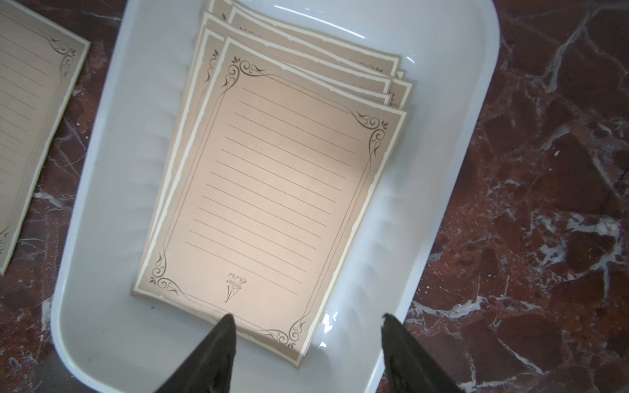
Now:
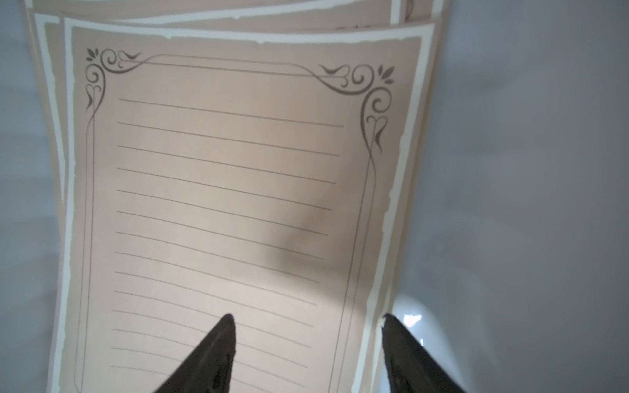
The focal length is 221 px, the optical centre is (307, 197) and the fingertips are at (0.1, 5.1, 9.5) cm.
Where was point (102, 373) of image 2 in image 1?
[179, 244]
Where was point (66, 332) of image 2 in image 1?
[167, 211]
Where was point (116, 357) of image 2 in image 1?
[190, 237]
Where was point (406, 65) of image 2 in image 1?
[393, 124]
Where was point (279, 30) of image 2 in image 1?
[341, 88]
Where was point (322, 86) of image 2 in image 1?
[355, 120]
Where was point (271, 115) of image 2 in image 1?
[327, 125]
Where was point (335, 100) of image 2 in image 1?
[360, 128]
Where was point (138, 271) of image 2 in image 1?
[222, 187]
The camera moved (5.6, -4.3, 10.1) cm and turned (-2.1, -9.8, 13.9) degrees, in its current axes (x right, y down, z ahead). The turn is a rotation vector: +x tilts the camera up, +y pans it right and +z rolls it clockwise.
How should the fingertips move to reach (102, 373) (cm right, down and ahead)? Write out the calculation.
Match in image 1: (179, 244)
Lens distortion: small
Corrected for the turn = (179, 244) rotated by (2.1, 9.8, -13.9) degrees = (238, 255)
Disparity in x = 238 - 102 = 136 px
Pixels from centre = 238 - 307 = -69 px
Depth = (focal length × move right - pixels from centre × move ahead) / disparity = (221 × 5.6 - (-69) × 10.1) / 136 = (1237.6 - (-696.9)) / 136 = 1934.5 / 136 = 14.2 cm
Right of the camera ≈ -13.2 cm
Down from the camera ≈ 10.5 cm
From the fingertips = (right, down, depth) - fingertips = (-13.2, 10.5, 14.2) - (0.1, 5.1, 9.5) = (-13.3, 5.4, 4.7) cm
Between the fingers? no
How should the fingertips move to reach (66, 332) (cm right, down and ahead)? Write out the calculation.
Match in image 1: (167, 211)
Lens distortion: small
Corrected for the turn = (167, 211) rotated by (2.1, 9.8, -13.9) degrees = (221, 228)
Disparity in x = 221 - 66 = 155 px
Pixels from centre = 221 - 307 = -86 px
Depth = (focal length × move right - pixels from centre × move ahead) / disparity = (221 × 5.6 - (-86) × 10.1) / 155 = (1237.6 - (-868.6)) / 155 = 2106.2 / 155 = 13.6 cm
Right of the camera ≈ -14.9 cm
Down from the camera ≈ 7.8 cm
From the fingertips = (right, down, depth) - fingertips = (-14.9, 7.8, 13.6) - (0.1, 5.1, 9.5) = (-15.0, 2.7, 4.1) cm
Between the fingers? no
